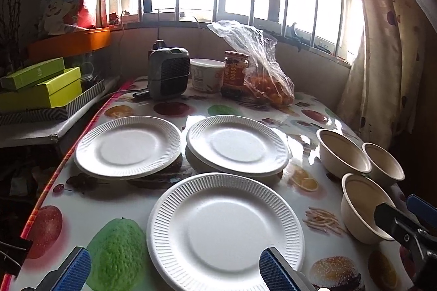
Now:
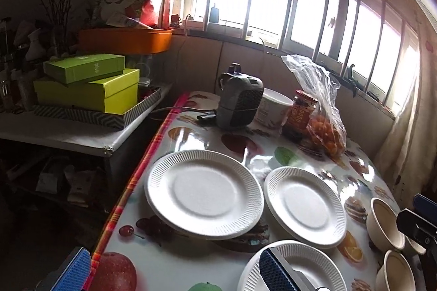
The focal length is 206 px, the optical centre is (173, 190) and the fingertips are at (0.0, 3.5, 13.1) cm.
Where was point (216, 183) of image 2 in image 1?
[139, 139]
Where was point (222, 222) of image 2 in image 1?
[139, 166]
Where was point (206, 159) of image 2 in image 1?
[131, 123]
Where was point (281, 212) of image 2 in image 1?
[206, 153]
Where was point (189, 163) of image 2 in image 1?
[117, 129]
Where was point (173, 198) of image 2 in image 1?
[98, 157]
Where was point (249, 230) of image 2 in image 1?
[165, 168]
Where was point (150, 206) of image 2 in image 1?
[76, 165]
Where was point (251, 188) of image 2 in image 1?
[172, 136]
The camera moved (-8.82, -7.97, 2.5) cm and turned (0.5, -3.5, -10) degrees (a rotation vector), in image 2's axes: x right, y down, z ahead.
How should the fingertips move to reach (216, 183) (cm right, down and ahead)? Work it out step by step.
Match in image 1: (139, 139)
Lens distortion: small
Without the rotation = (139, 139) rotated by (-0.5, 3.5, 10) degrees = (161, 137)
Disparity in x = 161 − 216 = -55 px
Pixels from centre = 161 − 173 = -12 px
Depth = (focal length × move right − pixels from centre × move ahead) ÷ disparity = (206 × (-8.82) − (-12) × 2.5) ÷ (-55) = (-1816.92 − (-30)) ÷ (-55) = -1786.92 ÷ (-55) = 32.5 cm
Right of the camera ≈ 7.0 cm
Down from the camera ≈ -1.1 cm
From the fingertips = (right, down, depth) − fingertips = (7.0, -1.1, 32.5) − (0.0, 3.5, 13.1) = (7.0, -4.6, 19.4) cm
Between the fingers? no
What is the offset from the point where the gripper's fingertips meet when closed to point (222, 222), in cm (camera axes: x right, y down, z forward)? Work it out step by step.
Match in image 1: (139, 166)
Lens distortion: small
Without the rotation = (139, 166) rotated by (-0.5, 3.5, 10) degrees = (156, 164)
Disparity in x = 156 − 222 = -66 px
Pixels from centre = 156 − 173 = -17 px
Depth = (focal length × move right − pixels from centre × move ahead) ÷ disparity = (206 × (-8.82) − (-17) × 2.5) ÷ (-66) = (-1816.92 − (-42.5)) ÷ (-66) = -1774.42 ÷ (-66) = 26.9 cm
Right of the camera ≈ 6.7 cm
Down from the camera ≈ 4.2 cm
From the fingertips = (right, down, depth) − fingertips = (6.7, 4.2, 26.9) − (0.0, 3.5, 13.1) = (6.7, 0.7, 13.8) cm
Between the fingers? no
